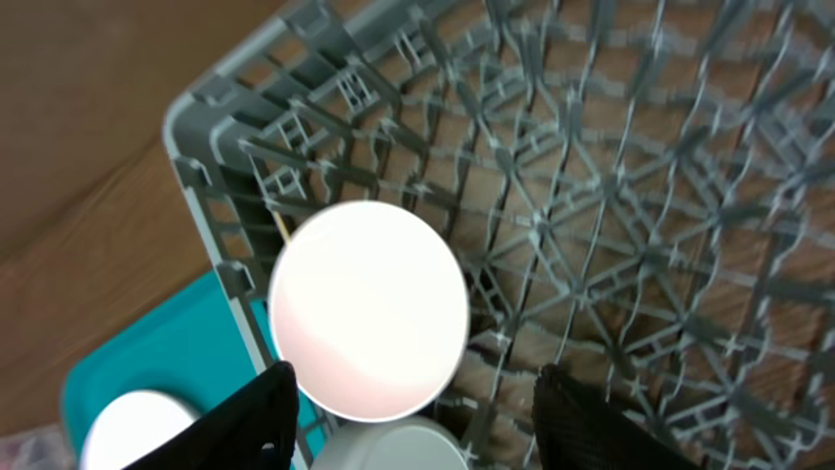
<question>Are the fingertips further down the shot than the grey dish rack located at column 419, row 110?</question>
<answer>yes</answer>
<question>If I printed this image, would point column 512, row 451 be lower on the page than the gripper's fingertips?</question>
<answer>yes</answer>
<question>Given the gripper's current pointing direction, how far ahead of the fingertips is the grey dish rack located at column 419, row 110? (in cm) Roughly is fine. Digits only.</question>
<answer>30</answer>
